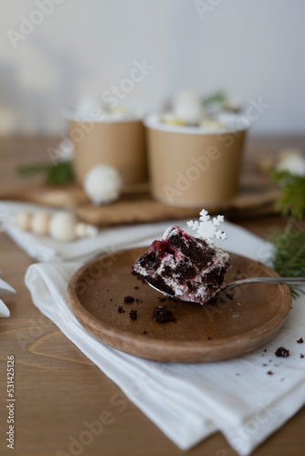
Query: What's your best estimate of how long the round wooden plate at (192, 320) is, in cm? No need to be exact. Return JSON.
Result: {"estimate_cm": 16}
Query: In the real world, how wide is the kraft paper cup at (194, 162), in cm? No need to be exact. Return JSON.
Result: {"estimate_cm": 9}
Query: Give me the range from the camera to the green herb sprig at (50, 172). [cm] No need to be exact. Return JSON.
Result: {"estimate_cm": 80}
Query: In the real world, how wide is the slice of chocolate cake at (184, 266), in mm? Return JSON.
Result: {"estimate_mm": 65}
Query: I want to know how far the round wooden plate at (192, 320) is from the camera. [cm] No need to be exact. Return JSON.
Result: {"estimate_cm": 50}
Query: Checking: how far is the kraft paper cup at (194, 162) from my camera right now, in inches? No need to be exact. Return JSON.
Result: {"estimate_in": 27}
